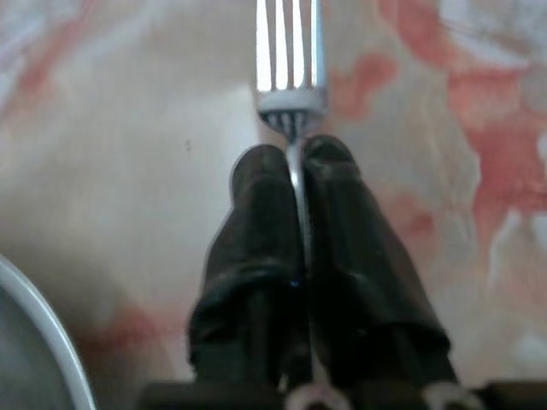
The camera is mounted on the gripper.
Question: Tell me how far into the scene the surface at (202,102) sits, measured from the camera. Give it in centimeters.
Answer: 16.0 cm

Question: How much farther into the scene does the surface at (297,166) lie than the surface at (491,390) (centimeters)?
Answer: 4.5 cm

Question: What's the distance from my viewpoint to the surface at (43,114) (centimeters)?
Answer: 16.2 cm

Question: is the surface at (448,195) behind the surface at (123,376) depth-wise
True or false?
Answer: True

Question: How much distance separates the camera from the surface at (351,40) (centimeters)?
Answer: 17.1 cm

